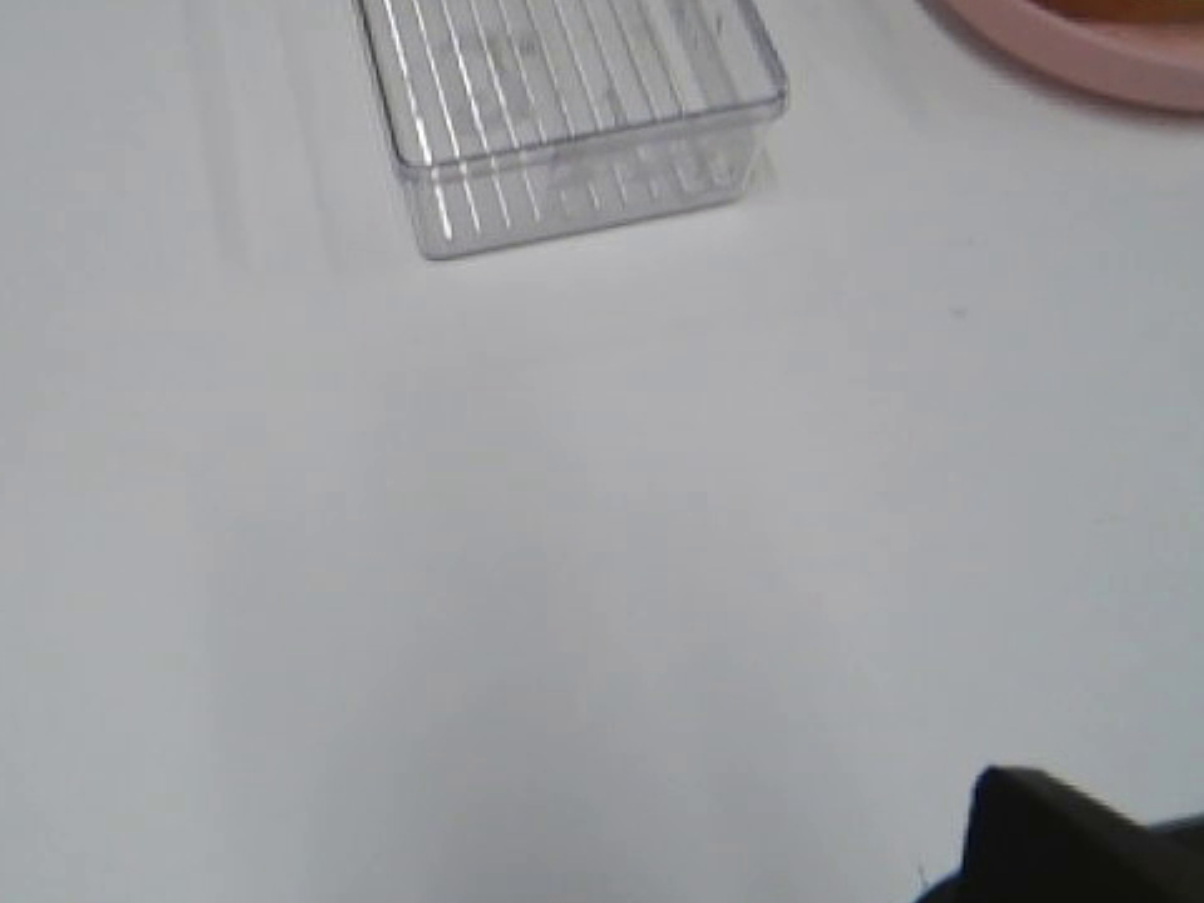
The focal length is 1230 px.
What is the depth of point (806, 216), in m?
0.445
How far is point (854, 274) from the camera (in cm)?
43.3
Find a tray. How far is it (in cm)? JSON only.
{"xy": [553, 114], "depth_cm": 47.1}
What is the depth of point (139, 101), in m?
0.482
